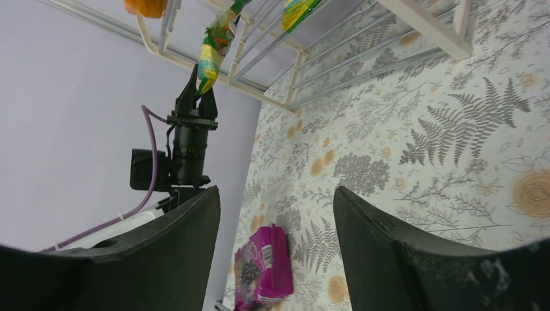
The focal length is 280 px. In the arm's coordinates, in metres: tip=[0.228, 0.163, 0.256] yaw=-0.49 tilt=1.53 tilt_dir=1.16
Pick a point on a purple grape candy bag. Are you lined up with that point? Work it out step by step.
Purple grape candy bag: at (264, 286)
Spot straight below the gripper: (516, 259)
Gap right in the image ≈ -0.367 m
Gap up in the image ≈ 0.029 m (measured parallel to the ground, though from here the point appears below the landing spot)
Image right, in the arm's axes = (cos(yaw), sin(yaw)) = (cos(-0.49), sin(-0.49)) = (0.882, -0.471)
Image up, in the arm's axes = (-sin(yaw), cos(yaw)) = (0.471, 0.882)
Move = gap right × image right + gap up × image up = -0.367 × (0.882, -0.471) + 0.029 × (0.471, 0.882) = (-0.310, 0.198) m
New position = tip + move = (0.228, 0.163) + (-0.310, 0.198) = (-0.082, 0.361) m
Distance to move = √((-0.310)² + 0.198²) = 0.368 m
Lined up (within 0.02 m)? 0.368 ≥ 0.02, so no
